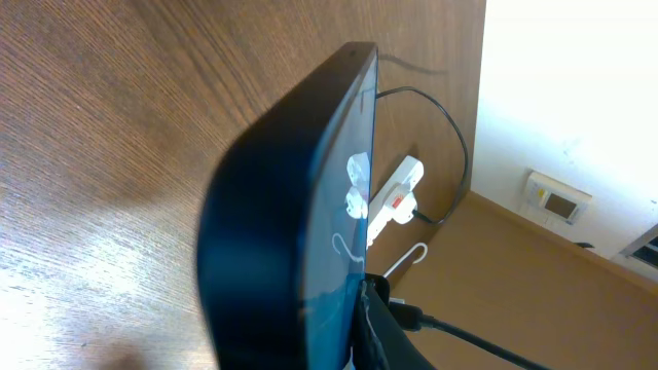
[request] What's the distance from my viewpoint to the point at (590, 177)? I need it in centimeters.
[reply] approximately 64.2 centimeters
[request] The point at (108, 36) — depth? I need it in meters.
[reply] approximately 0.201 meters
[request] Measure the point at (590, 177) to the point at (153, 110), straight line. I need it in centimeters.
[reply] approximately 75.1 centimeters
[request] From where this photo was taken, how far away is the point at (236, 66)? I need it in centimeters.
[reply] approximately 27.0 centimeters
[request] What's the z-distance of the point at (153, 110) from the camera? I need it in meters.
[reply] approximately 0.241 meters
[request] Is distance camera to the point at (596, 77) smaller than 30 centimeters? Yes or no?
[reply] no
